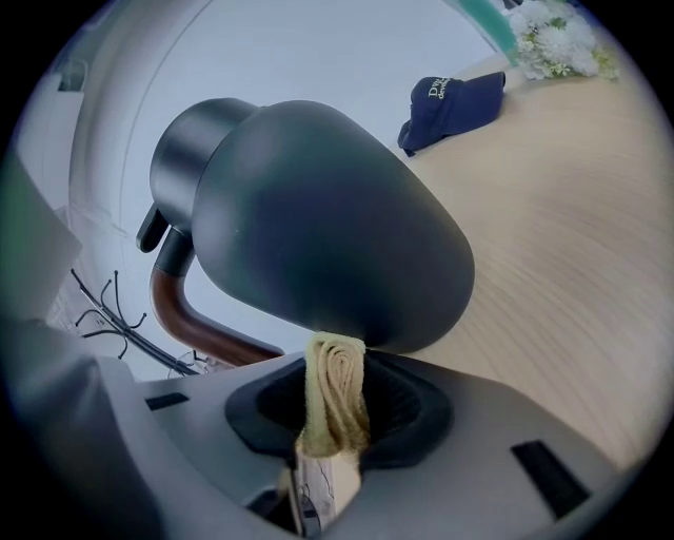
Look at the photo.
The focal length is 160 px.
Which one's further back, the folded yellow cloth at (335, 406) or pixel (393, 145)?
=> pixel (393, 145)
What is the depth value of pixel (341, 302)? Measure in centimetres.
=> 7.4 cm
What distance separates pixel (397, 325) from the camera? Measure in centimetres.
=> 8.7 cm
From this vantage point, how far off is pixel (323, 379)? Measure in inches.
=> 3.3 in
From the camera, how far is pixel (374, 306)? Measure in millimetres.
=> 78 mm
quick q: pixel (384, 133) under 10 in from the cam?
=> nope
